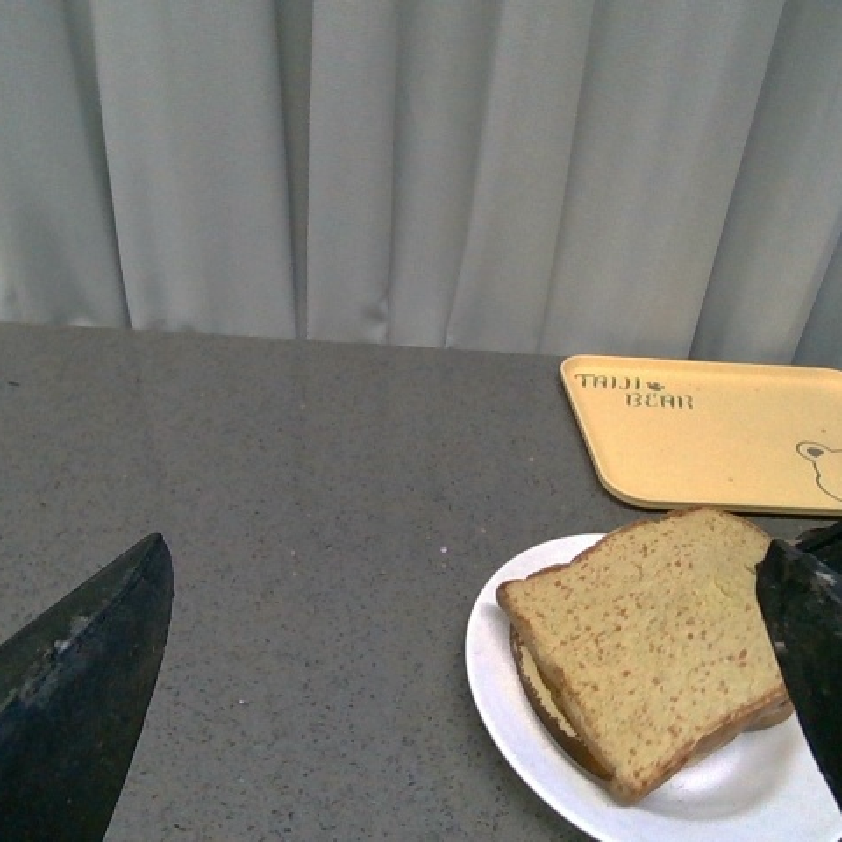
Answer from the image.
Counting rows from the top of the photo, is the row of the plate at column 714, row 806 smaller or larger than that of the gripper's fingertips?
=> larger
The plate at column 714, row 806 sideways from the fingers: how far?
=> 13.9 centimeters right
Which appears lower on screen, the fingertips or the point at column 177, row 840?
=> the point at column 177, row 840
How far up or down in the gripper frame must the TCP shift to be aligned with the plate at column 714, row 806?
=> 24.6 centimeters down
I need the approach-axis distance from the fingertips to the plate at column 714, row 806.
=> ~11.4 centimeters
